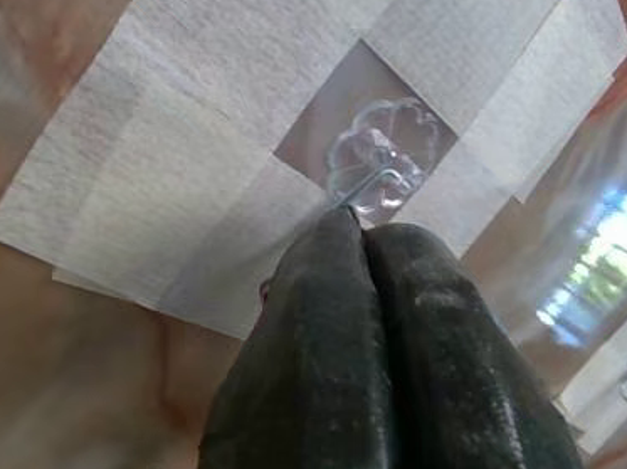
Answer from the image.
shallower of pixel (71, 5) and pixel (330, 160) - pixel (71, 5)
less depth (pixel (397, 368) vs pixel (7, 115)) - pixel (397, 368)
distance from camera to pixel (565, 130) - 0.156 metres
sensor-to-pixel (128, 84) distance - 0.092 metres
